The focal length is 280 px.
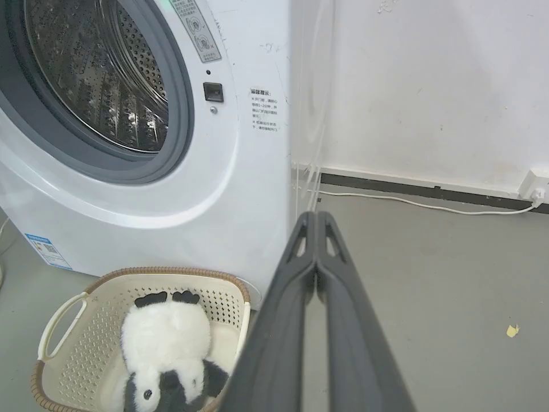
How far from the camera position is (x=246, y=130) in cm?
33.9

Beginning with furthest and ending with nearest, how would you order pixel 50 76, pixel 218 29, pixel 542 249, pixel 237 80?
1. pixel 542 249
2. pixel 50 76
3. pixel 237 80
4. pixel 218 29

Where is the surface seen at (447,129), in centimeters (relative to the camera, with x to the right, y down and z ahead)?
(50.6, -22.6, 75.8)

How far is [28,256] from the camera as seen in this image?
80.2cm

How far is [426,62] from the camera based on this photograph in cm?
67.3

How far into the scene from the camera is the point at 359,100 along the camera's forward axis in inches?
30.62

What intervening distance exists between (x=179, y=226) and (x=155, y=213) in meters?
0.058

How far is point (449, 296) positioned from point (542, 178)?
497 millimetres

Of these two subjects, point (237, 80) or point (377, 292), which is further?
point (377, 292)

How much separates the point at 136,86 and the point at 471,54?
813 mm

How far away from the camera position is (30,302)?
69.4cm

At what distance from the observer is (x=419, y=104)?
738 mm

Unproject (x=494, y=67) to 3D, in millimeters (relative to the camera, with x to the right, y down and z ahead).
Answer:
(563, -357, 635)

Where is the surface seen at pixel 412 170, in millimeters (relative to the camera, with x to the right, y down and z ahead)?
(447, -118, 861)

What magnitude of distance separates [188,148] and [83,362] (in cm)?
42.0

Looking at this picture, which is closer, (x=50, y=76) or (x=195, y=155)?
(x=195, y=155)

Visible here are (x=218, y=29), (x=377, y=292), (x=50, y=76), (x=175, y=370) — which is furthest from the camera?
(x=377, y=292)

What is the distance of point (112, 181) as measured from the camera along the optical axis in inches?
19.67

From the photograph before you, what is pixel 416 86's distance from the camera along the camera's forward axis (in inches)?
28.10

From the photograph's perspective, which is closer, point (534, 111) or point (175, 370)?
point (175, 370)

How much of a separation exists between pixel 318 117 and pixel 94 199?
1.483ft

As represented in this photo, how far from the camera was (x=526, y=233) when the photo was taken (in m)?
0.773

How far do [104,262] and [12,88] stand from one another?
35.7cm
